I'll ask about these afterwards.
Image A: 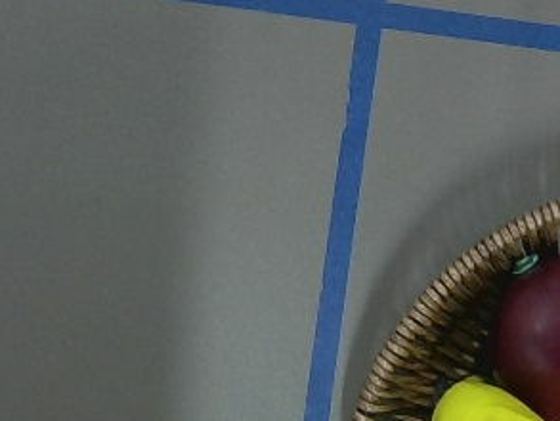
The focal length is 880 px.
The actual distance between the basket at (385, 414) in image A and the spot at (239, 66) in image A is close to fourteen centimetres.
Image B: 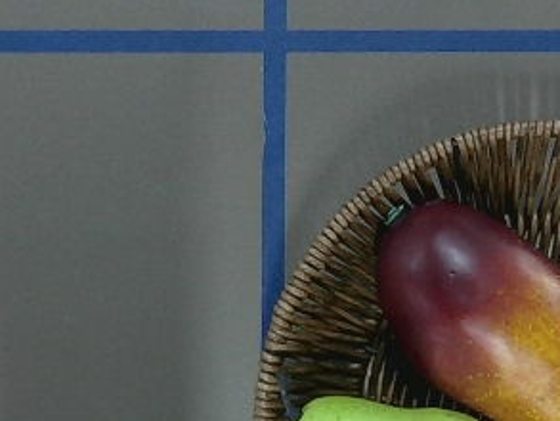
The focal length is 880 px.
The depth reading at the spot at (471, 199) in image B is thirty-six centimetres.
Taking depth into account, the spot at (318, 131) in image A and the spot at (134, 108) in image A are seven centimetres apart.
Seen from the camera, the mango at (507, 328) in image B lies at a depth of thirty-two centimetres.
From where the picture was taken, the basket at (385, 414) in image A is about thirty-two centimetres away.
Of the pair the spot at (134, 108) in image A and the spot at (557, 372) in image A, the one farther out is the spot at (134, 108) in image A.
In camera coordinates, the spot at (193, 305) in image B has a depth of thirty-nine centimetres.
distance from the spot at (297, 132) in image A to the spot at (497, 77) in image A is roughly eight centimetres
